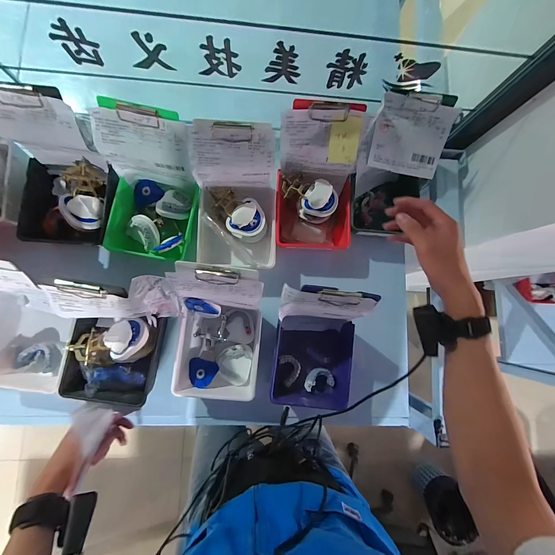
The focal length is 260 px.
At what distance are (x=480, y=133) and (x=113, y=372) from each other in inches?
33.71

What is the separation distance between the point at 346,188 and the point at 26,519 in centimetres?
74.0

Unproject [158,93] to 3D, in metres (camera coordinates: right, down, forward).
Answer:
(-0.303, -0.470, 0.656)

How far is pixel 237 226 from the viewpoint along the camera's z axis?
0.507m

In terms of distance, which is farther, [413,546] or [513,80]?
[413,546]

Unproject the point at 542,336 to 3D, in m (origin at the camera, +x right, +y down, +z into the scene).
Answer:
(0.905, 0.202, 0.873)

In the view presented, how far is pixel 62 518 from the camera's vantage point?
0.362 meters

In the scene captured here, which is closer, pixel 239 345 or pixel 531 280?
pixel 239 345

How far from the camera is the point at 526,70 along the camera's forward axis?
0.388m

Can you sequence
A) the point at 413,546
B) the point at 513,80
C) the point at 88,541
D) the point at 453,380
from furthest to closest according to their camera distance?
the point at 88,541
the point at 413,546
the point at 513,80
the point at 453,380

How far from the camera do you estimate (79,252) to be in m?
0.532

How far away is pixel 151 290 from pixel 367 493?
60.47 inches

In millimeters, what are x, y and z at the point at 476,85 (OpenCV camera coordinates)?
(438, -421, 562)

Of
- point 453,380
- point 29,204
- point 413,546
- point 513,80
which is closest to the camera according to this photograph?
point 453,380

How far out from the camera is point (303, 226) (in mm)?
574

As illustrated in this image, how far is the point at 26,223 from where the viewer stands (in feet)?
1.584

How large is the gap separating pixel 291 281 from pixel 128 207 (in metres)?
0.376

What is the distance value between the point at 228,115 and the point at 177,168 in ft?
1.166

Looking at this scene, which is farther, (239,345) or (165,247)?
(239,345)

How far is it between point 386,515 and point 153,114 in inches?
69.93

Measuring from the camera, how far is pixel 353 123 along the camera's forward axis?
429 millimetres

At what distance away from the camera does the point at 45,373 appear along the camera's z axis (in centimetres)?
49.2

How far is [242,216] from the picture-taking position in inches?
19.75
